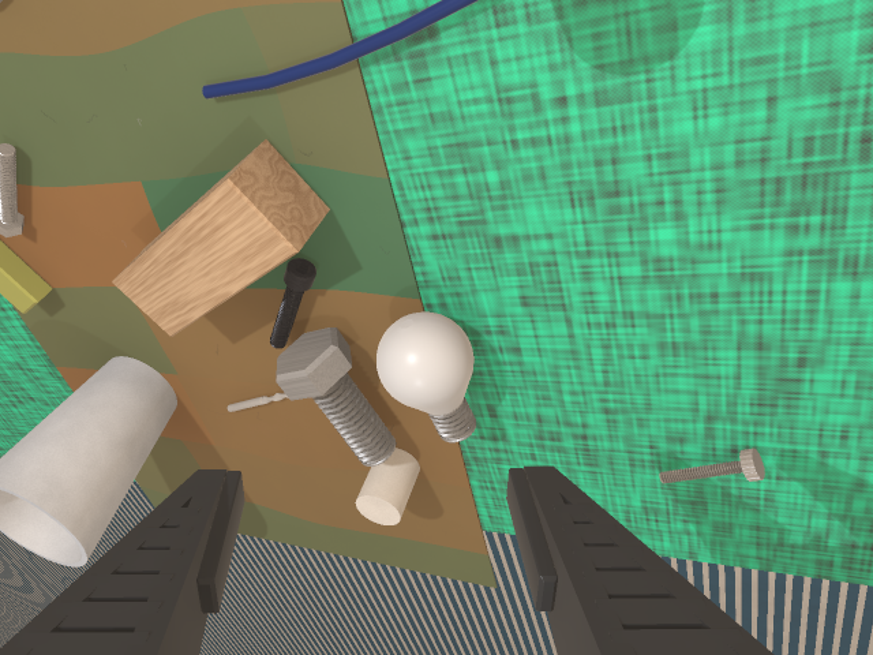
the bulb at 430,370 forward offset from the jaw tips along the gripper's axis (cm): 14.2
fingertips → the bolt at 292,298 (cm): 19.8
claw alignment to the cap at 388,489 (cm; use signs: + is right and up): 1.0, -15.3
